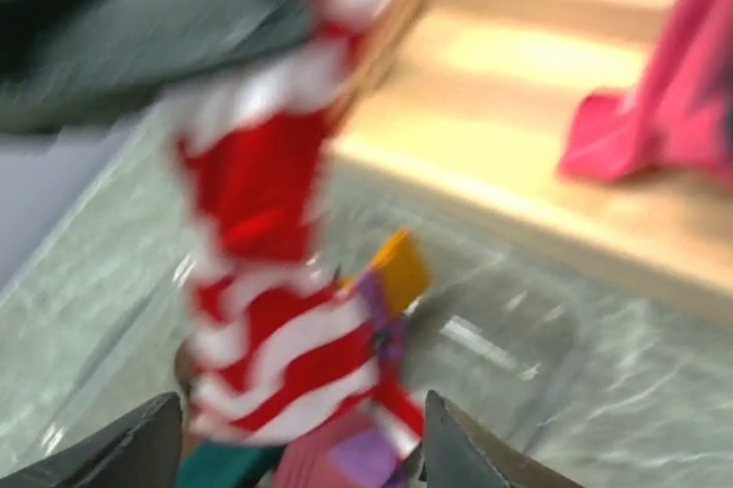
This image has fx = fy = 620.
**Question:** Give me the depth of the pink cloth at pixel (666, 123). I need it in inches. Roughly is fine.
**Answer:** ~15 inches

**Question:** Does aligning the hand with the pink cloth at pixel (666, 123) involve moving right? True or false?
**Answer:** true

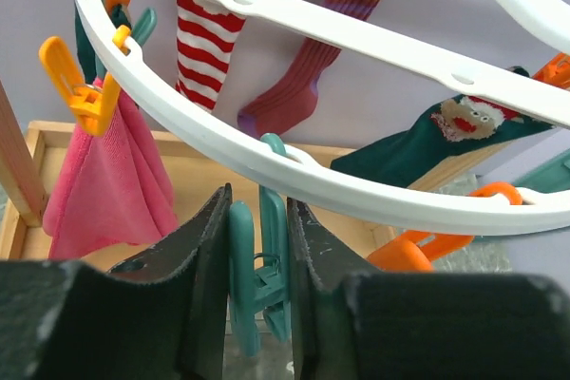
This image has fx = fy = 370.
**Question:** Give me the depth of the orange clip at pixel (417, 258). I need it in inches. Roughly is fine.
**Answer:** ~5 inches

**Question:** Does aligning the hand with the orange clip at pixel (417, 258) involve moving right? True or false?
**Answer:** true

